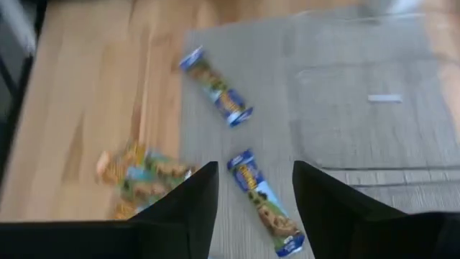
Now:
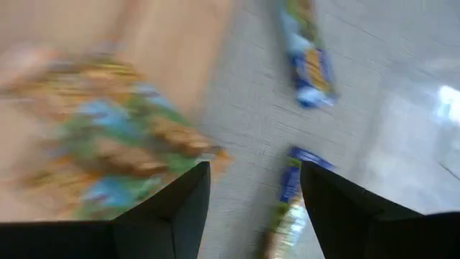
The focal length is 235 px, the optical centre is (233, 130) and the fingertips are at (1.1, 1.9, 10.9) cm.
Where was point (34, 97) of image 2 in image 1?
[107, 176]
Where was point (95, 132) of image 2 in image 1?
[132, 182]
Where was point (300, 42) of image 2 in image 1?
[216, 94]
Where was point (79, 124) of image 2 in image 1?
[125, 181]
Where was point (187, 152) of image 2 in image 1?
[176, 175]
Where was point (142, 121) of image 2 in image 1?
[150, 168]
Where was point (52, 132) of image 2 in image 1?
[116, 190]
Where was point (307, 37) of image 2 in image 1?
[218, 89]
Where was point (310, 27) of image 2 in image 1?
[217, 84]
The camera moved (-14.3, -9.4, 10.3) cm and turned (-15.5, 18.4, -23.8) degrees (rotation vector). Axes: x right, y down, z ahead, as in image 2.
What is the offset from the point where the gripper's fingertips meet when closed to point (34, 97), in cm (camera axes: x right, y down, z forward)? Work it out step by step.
Match in image 1: (107, 176)
Lens distortion: small
Without the rotation = (107, 176) rotated by (15.5, -18.4, 23.8) degrees = (-14, 26)
Parallax in y = 26 − 97 = -71 px
Pixels from centre = 26 − 130 = -104 px
Depth = (focal length × move down − pixels from centre × move ahead) / parallax = (235 × (-9.4) − (-104) × 10.3) / (-71) = (-2209 − (-1071.2)) / (-71) = -1137.8 / (-71) = 16.0 cm
Right of the camera ≈ -13.8 cm
Down from the camera ≈ -2.3 cm
Offset = (right, down, depth) − fingertips = (-13.8, -2.3, 16.0) − (1.1, 1.9, 10.9) = (-14.9, -4.2, 5.1) cm
Between the fingers? no
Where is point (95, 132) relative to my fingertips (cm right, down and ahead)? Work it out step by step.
Match in image 1: (132, 182)
Lens distortion: small
Without the rotation = (132, 182) rotated by (15.5, -18.4, 23.8) degrees = (23, 49)
Parallax in y = 49 − 132 = -83 px
Pixels from centre = 49 − 130 = -81 px
Depth = (focal length × move down − pixels from centre × move ahead) / parallax = (235 × (-9.4) − (-81) × 10.3) / (-83) = (-2209 − (-834.3)) / (-83) = -1374.7 / (-83) = 16.6 cm
Right of the camera ≈ -9.9 cm
Down from the camera ≈ 0.2 cm
Offset = (right, down, depth) − fingertips = (-9.9, 0.2, 16.6) − (1.1, 1.9, 10.9) = (-11.0, -1.7, 5.7) cm
Between the fingers? no
